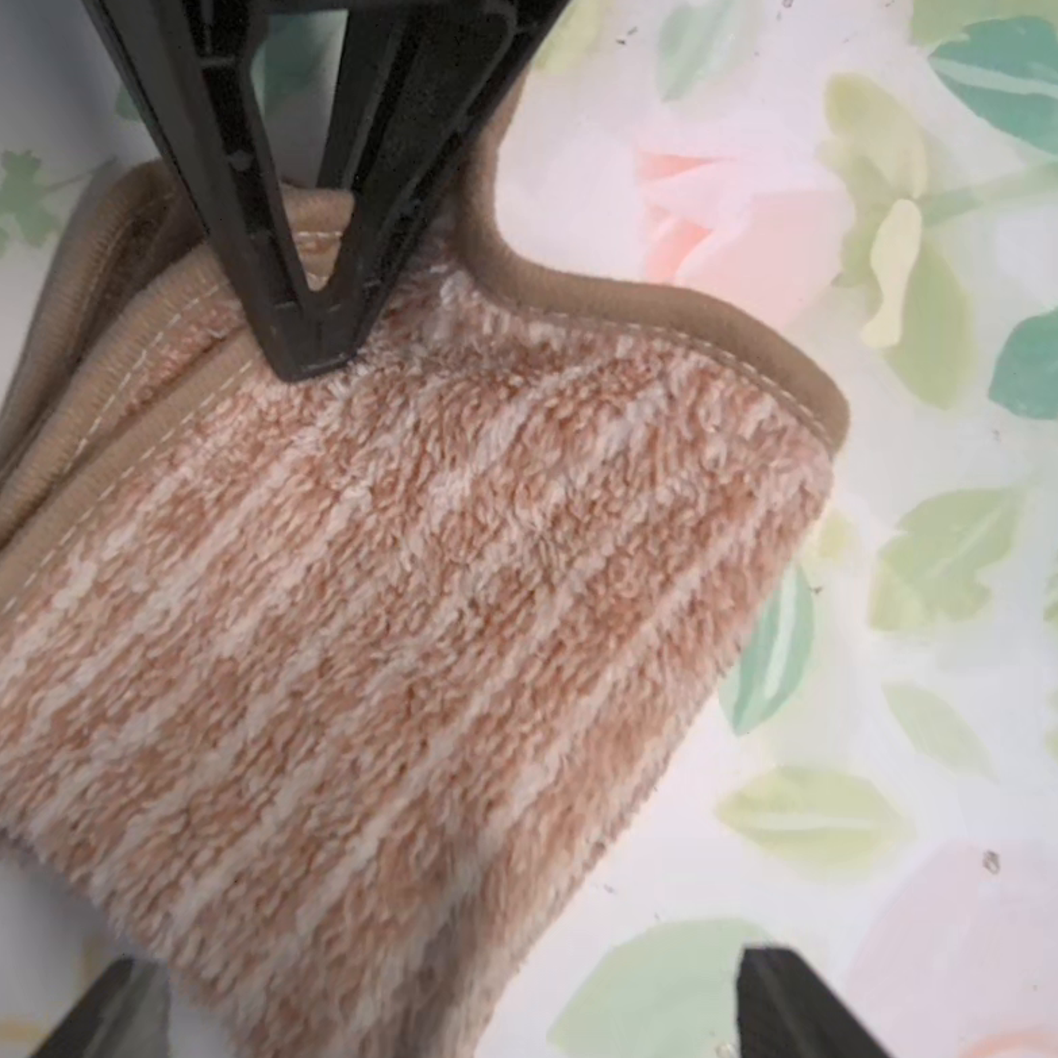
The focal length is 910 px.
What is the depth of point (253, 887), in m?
0.15
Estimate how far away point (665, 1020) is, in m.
0.17
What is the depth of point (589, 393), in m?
0.16
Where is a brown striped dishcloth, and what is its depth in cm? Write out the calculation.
Location: (306, 651)
Opposite edges: (20, 364), (657, 776)
Span in the image = sqrt((657 - 20)**2 + (776 - 364)**2) = 759 px
Actual span ~ 13.1 cm
Distance from the camera = focal length * actual span / span in the image = 910 * 13.1 / 759 = 15.7 cm
